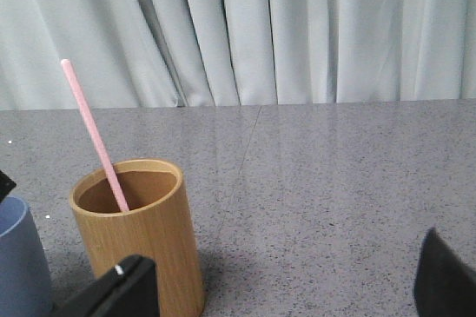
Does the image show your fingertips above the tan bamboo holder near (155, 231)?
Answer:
No
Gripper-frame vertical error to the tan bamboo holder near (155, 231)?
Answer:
7.9 centimeters down
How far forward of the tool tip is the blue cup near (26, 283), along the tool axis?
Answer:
Approximately 19.2 centimeters
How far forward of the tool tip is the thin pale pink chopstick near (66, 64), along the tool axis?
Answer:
Approximately 24.5 centimeters
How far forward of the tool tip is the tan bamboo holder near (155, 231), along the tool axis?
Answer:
Approximately 16.8 centimeters
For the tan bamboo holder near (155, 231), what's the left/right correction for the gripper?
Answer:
8.9 centimeters left
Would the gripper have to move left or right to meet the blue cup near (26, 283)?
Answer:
Left
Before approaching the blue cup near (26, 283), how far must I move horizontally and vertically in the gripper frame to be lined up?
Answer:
20.4 centimeters left, 13.9 centimeters down
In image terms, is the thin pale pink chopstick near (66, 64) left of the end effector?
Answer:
Yes
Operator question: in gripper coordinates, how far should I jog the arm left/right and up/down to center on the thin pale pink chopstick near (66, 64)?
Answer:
16.8 centimeters left, 2.6 centimeters up
